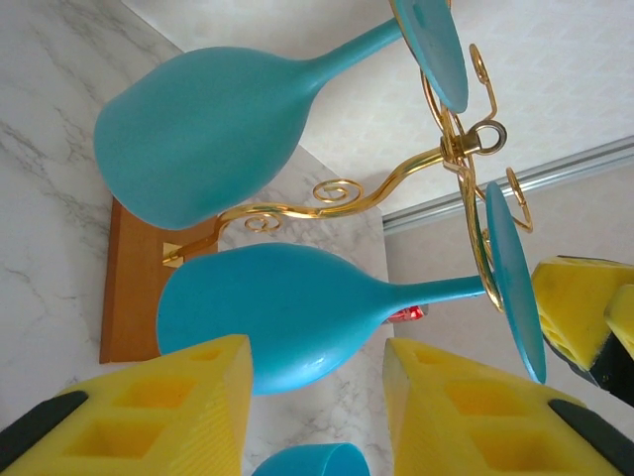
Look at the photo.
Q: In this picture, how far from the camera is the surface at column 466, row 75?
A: 16.0 centimeters or so.
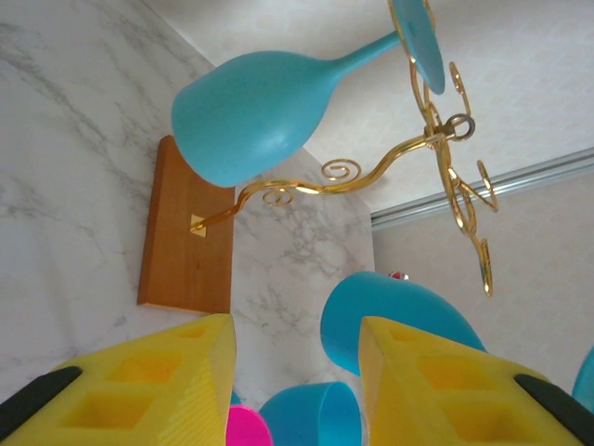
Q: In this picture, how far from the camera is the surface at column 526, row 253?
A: 79.3 centimeters or so.
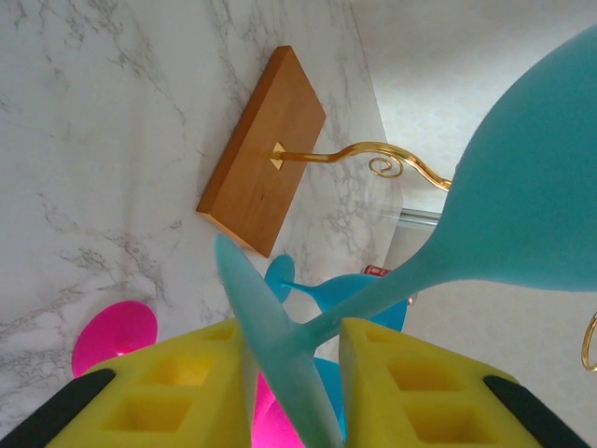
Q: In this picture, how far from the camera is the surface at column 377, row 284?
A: 10.5 centimeters or so.
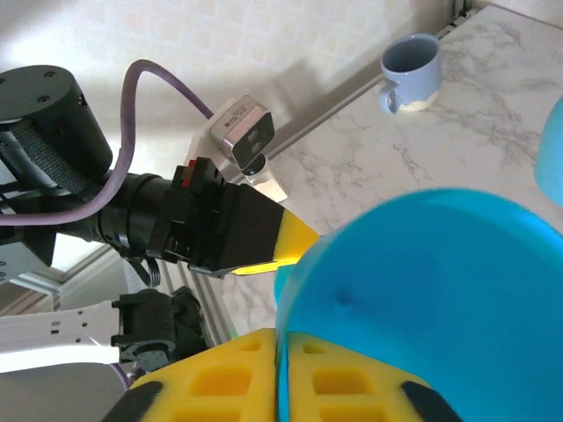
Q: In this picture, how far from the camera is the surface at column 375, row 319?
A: 11.9 centimeters or so.
